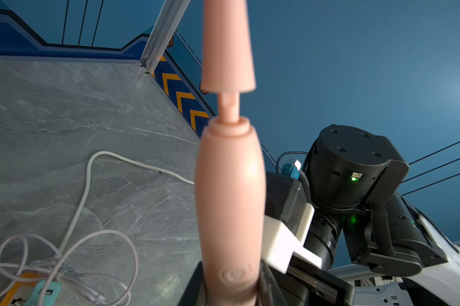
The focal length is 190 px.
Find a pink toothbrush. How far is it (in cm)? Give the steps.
Pixel: (232, 274)
Endpoints: (195, 167), (264, 167)
Apparent size = 264 − 195 = 69 px
Actual size ≈ 2.2 cm
Depth = focal length × actual size / apparent size = 190 × 2.2 / 69 = 6.1 cm
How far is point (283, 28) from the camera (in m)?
0.497
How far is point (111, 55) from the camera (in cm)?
57.9
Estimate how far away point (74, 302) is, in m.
0.288
